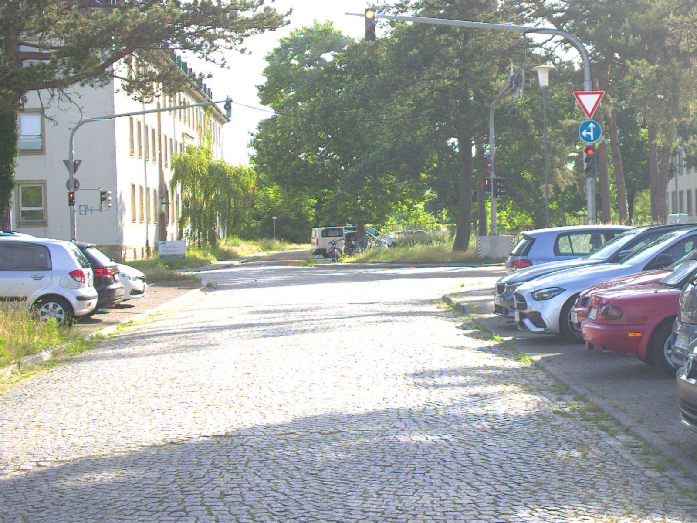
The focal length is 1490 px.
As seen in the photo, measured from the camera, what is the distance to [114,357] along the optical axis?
1884cm

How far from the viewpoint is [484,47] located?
220 ft

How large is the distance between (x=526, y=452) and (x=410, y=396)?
3.29 m

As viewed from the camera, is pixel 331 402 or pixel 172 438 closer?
pixel 172 438

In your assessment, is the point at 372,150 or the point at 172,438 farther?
the point at 372,150

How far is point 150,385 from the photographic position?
1472cm

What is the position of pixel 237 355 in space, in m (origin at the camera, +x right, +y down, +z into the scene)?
(-1.32, 1.11, 17.77)

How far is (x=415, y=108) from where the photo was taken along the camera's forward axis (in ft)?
225

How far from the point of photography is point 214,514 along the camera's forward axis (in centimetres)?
782

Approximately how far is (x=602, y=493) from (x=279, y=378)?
6.75m

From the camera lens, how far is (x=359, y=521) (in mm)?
7647

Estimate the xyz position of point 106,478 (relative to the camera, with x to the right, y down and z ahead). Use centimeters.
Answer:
(-147, 131, 910)

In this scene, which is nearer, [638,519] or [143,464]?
[638,519]

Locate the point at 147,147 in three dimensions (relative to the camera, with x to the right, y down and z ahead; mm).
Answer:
(-10614, -6009, 79091)

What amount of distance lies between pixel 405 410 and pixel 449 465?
9.44ft

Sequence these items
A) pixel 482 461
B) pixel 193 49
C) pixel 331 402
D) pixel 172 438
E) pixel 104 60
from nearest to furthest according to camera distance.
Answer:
pixel 482 461 → pixel 172 438 → pixel 331 402 → pixel 193 49 → pixel 104 60

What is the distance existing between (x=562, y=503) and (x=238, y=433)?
3501mm

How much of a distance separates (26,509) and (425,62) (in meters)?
58.2

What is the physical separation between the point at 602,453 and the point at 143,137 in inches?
2680

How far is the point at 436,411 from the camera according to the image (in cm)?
1258

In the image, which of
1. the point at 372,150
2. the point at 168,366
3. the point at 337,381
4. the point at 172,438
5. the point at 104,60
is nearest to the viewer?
the point at 172,438

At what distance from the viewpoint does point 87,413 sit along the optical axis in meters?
12.7

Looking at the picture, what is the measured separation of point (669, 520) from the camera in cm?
798
